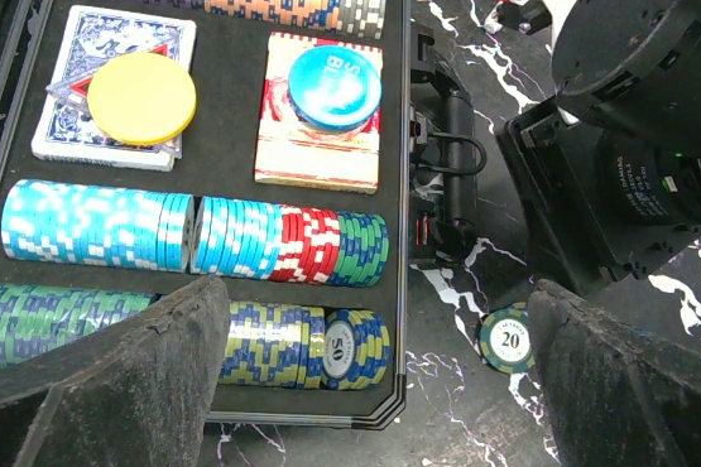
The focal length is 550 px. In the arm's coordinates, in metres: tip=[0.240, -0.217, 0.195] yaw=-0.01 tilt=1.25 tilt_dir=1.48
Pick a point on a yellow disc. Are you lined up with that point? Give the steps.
Yellow disc: at (140, 95)
Spot straight below the gripper: (325, 350)
Gap right in the image ≈ -0.097 m
Gap up in the image ≈ 0.118 m
Image right, in the arm's axes = (cos(yaw), sin(yaw)) = (cos(-0.01), sin(-0.01)) = (1.000, -0.010)
Image up, in the arm's axes = (-sin(yaw), cos(yaw)) = (0.010, 1.000)
Move = gap right × image right + gap up × image up = -0.097 × (1.000, -0.010) + 0.118 × (0.010, 1.000) = (-0.096, 0.119) m
Goal = tip + move = (0.240, -0.217) + (-0.096, 0.119) = (0.144, -0.098) m
Length of the move = √((-0.096)² + 0.119²) = 0.153 m
Lined up (within 0.02 m)? 0.153 ≥ 0.02, so no
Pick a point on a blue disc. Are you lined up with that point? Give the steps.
Blue disc: at (334, 81)
Spot straight below the gripper: (325, 350)
Gap right in the image ≈ -0.002 m
Gap up in the image ≈ 0.138 m
Image right, in the arm's axes = (cos(yaw), sin(yaw)) = (cos(-0.01), sin(-0.01)) = (1.000, -0.010)
Image up, in the arm's axes = (-sin(yaw), cos(yaw)) = (0.010, 1.000)
Move = gap right × image right + gap up × image up = -0.002 × (1.000, -0.010) + 0.138 × (0.010, 1.000) = (-0.001, 0.138) m
Goal = tip + move = (0.240, -0.217) + (-0.001, 0.138) = (0.239, -0.079) m
Length of the move = √((-0.001)² + 0.138²) = 0.138 m
Lined up (within 0.02 m)? 0.138 ≥ 0.02, so no
